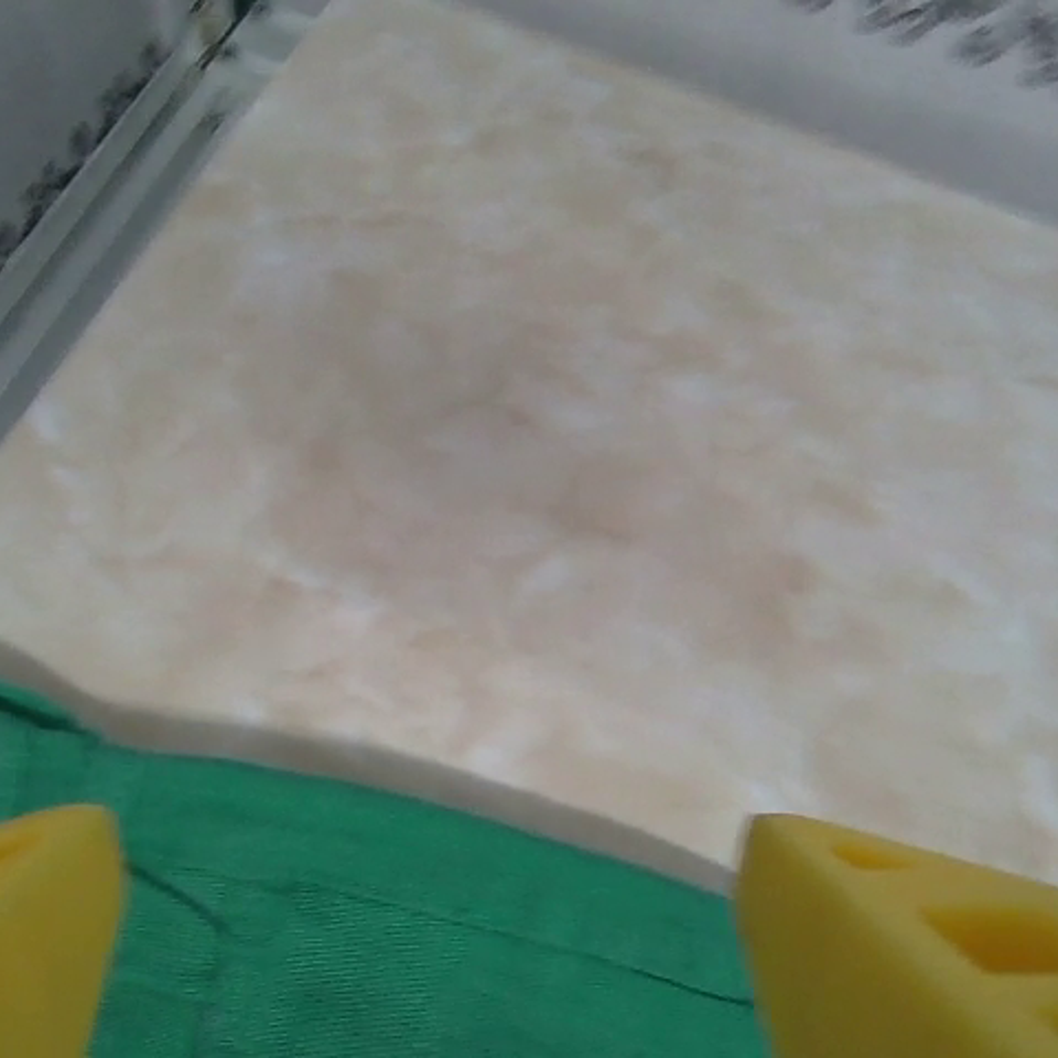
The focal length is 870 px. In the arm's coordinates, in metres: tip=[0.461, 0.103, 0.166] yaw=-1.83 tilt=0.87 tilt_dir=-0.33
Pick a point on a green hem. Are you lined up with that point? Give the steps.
Green hem: at (391, 904)
Where the gripper would land, going straight down: (382, 891)
Offset right in the image ≈ 0.002 m
Offset up in the image ≈ -0.004 m
Image right, in the arm's axes = (cos(yaw), sin(yaw)) = (cos(-1.83), sin(-1.83)) = (-0.256, -0.967)
Image up, in the arm's axes = (-sin(yaw), cos(yaw)) = (0.967, -0.256)
Move = offset right × image right + offset up × image up = 0.002 × (-0.256, -0.967) + (-0.004) × (0.967, -0.256) = (-0.004, -0.001) m
Target = tip + move = (0.461, 0.103) + (-0.004, -0.001) = (0.457, 0.102) m
Length of the move = √((-0.004)² + (-0.001)²) = 0.004 m
Lined up (within 0.02 m)? 0.004 < 0.02, so yes
